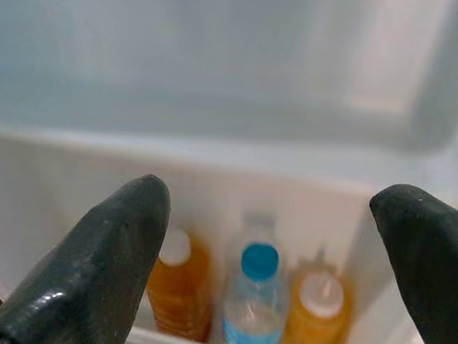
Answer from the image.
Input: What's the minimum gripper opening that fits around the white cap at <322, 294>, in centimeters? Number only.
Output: 3.7
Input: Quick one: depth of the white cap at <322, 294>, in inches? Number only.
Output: 11.4
